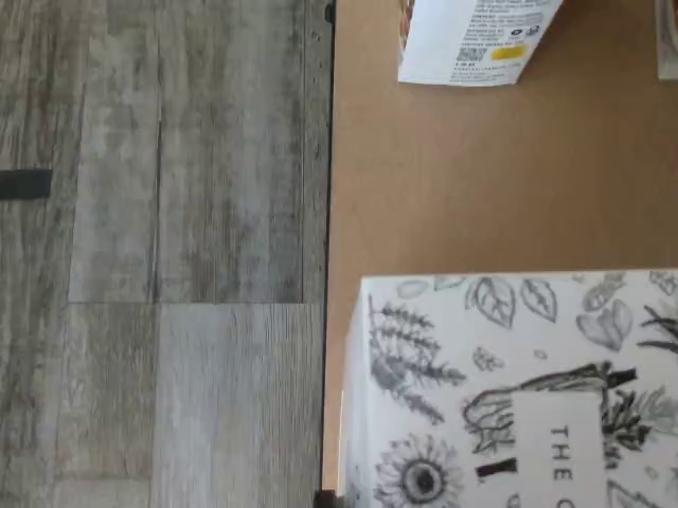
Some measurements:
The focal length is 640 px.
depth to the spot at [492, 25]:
25.6cm
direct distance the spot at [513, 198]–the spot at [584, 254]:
4.2cm
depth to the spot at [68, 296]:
37.0cm
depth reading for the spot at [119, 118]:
39.0cm
